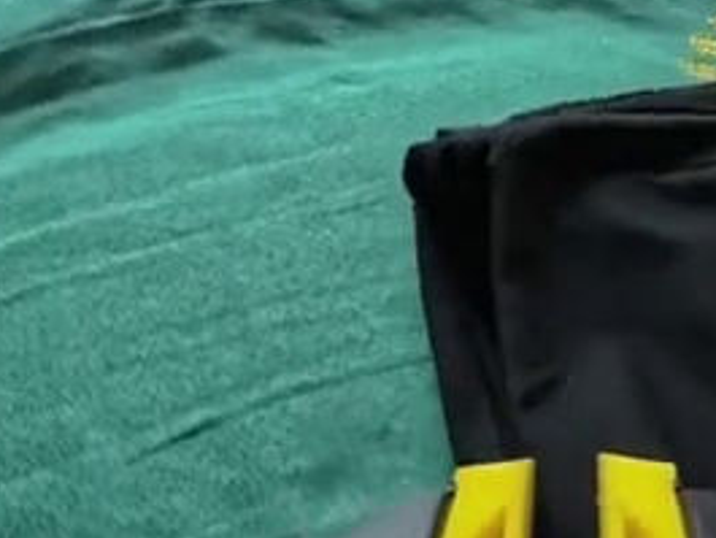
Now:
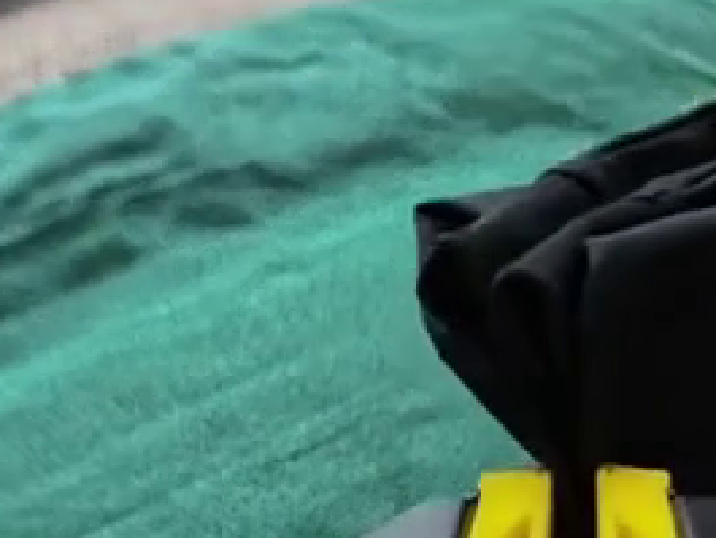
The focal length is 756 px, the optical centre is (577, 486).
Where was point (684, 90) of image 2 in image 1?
[711, 3]
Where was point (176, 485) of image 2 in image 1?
[238, 219]
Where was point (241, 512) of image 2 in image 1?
[290, 245]
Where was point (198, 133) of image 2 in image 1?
out of view
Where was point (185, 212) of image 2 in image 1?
[264, 25]
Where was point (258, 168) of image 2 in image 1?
[333, 1]
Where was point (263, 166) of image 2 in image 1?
[338, 0]
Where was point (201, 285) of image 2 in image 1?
[273, 82]
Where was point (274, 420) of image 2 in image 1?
[326, 184]
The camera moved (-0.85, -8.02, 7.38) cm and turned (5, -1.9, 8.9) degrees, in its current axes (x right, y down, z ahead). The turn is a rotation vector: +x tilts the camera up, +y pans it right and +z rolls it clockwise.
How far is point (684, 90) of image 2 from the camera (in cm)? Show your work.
Match in image 1: (711, 3)
Lens distortion: too large to triangulate
Depth ≈ 54.9 cm
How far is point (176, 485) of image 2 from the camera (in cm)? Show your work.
Match in image 1: (238, 219)
Lens distortion: too large to triangulate
Depth ≈ 30.8 cm
